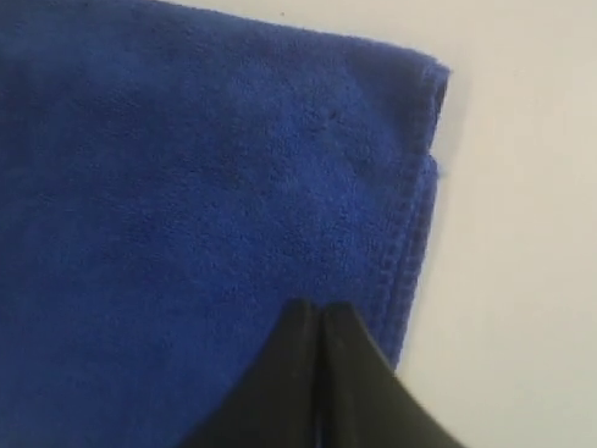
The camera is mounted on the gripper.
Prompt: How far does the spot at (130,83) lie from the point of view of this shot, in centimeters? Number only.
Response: 21.3

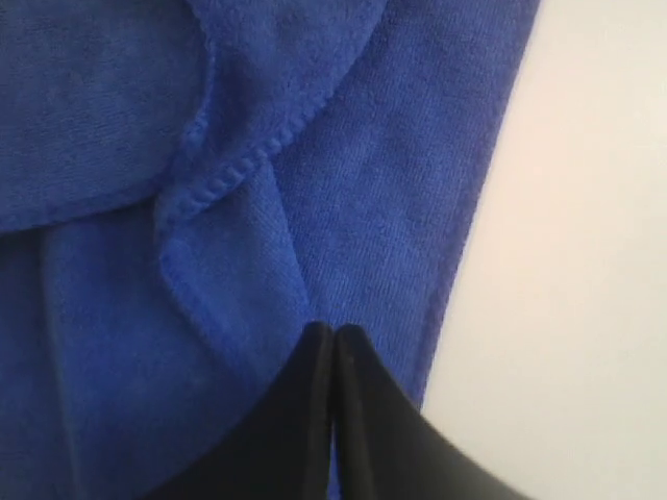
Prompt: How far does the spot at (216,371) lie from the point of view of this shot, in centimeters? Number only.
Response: 14.8

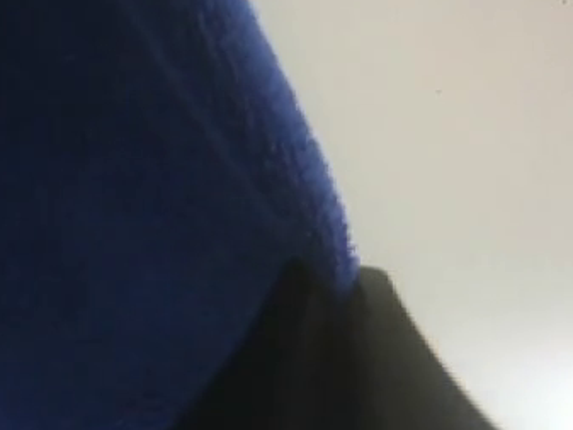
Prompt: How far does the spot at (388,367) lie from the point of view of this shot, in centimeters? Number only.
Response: 9.0

